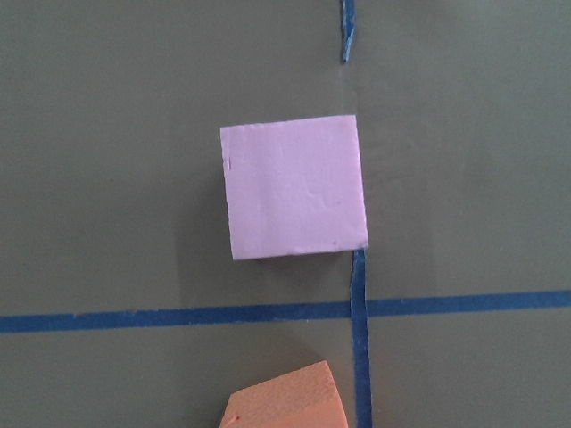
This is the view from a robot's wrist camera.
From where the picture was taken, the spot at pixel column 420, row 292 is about 9.7 inches away.
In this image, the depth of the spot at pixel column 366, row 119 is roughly 9.9 inches.
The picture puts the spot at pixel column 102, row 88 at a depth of 9.8 inches.
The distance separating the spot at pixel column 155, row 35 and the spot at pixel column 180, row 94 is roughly 1.5 inches.
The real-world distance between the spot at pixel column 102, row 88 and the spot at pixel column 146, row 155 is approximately 1.9 inches.
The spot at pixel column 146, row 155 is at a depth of 9.7 inches.
